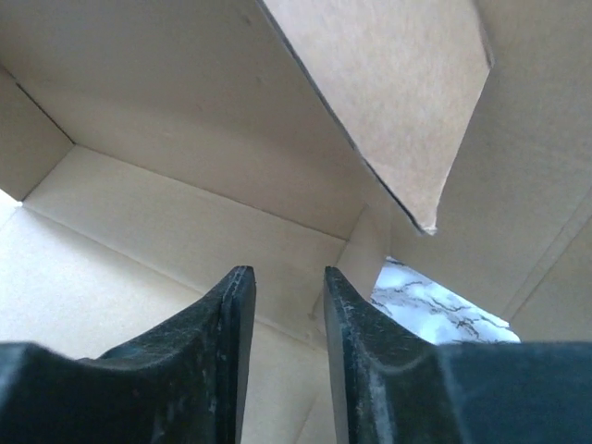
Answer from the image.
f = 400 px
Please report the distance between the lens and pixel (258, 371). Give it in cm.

20 centimeters

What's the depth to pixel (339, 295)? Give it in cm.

11 centimeters

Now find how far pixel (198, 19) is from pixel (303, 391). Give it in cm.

16 centimeters

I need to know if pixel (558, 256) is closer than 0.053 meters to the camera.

no

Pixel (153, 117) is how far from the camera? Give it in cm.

21 centimeters

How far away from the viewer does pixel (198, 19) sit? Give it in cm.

13 centimeters

